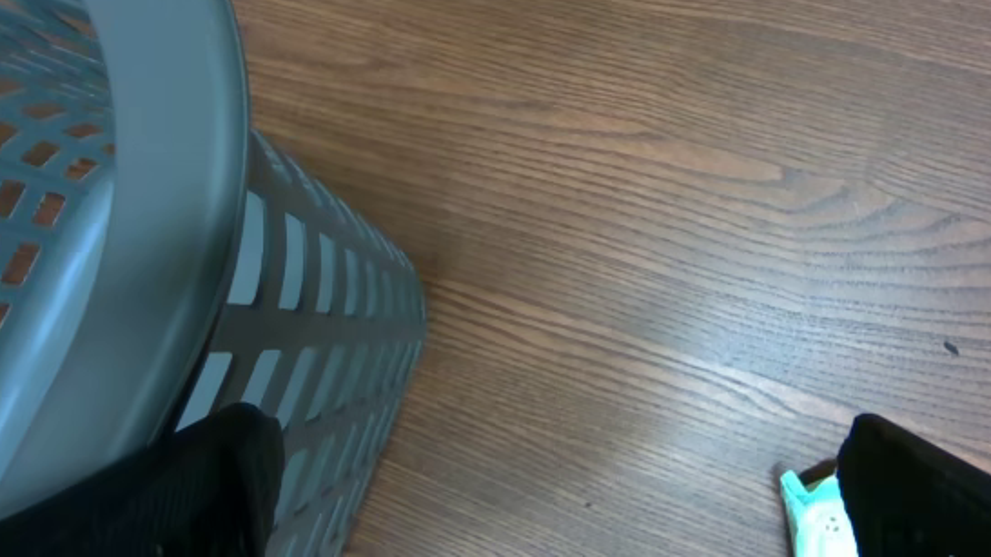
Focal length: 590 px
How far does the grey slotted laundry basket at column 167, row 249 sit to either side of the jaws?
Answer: For the grey slotted laundry basket at column 167, row 249: 54 millimeters left.
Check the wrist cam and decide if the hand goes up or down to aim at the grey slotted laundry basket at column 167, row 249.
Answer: Move up in the image.
